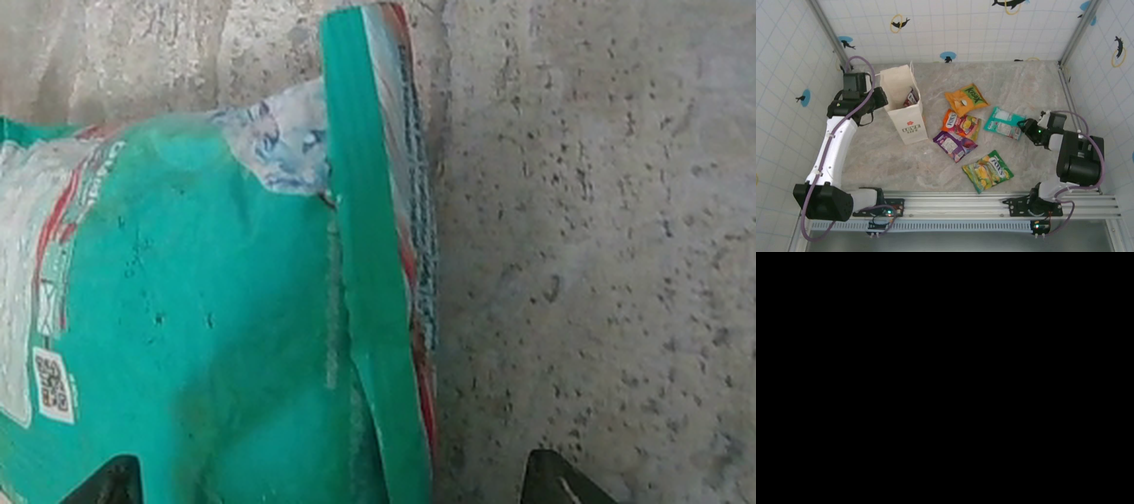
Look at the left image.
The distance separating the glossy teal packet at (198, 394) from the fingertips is 22 mm.
